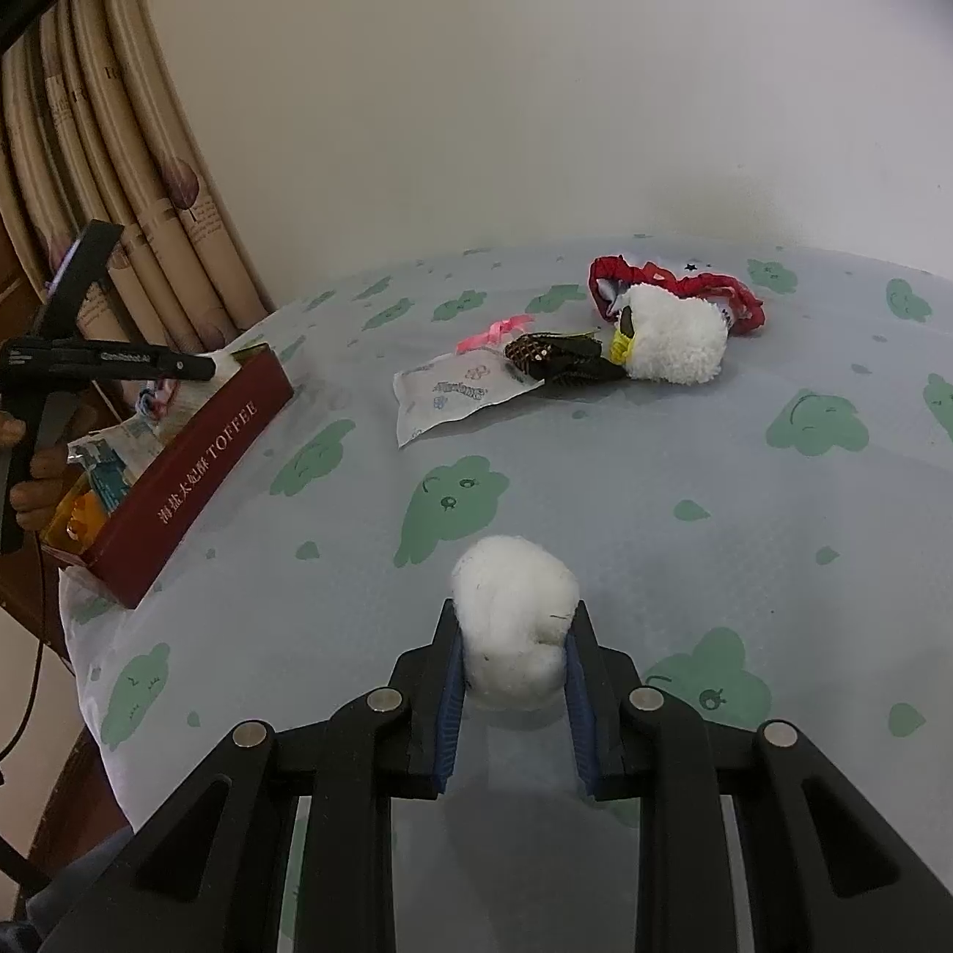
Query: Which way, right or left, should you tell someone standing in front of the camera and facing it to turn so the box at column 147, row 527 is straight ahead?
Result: Right
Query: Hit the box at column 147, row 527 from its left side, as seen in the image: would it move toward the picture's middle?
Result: Yes
